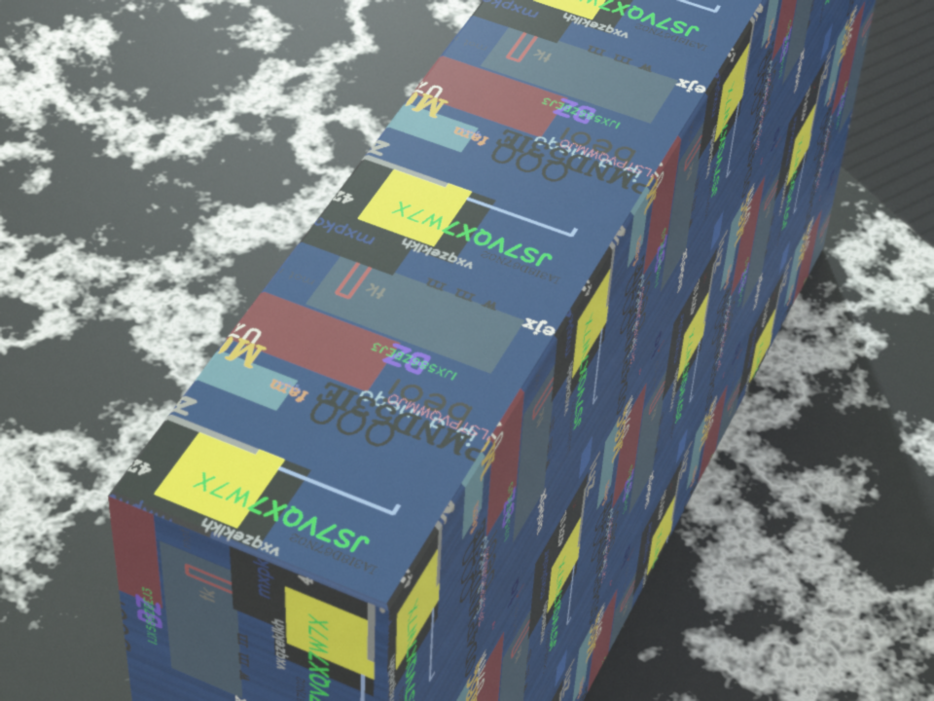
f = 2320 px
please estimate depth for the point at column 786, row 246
Looks like 0.652 meters.
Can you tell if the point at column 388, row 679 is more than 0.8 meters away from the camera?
no
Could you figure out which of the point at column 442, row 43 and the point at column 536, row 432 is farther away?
The point at column 442, row 43, by depth.
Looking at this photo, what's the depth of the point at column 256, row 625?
Looks like 0.416 meters.
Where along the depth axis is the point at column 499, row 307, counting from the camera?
The camera is 0.443 meters from the point at column 499, row 307.
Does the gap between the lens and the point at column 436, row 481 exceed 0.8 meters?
no
